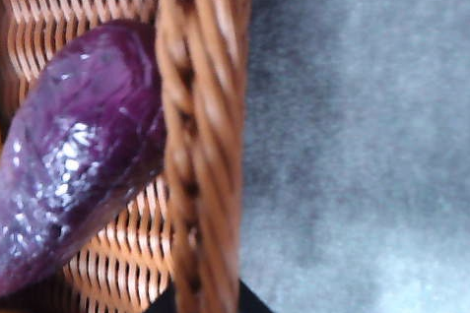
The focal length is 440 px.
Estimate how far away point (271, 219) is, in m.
0.146
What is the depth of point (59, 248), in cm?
12.7
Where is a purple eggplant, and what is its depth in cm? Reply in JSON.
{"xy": [83, 148], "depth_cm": 10.5}
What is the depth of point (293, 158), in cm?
13.6
